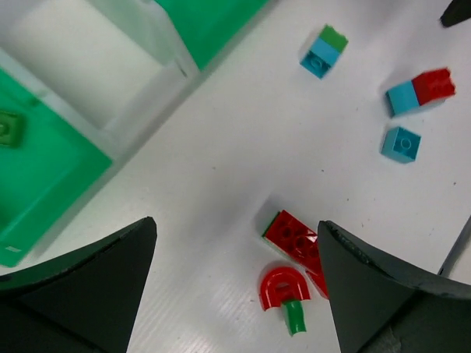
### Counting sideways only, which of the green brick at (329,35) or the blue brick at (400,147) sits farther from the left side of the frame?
the blue brick

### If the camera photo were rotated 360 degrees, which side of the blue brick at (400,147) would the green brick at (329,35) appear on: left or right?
left

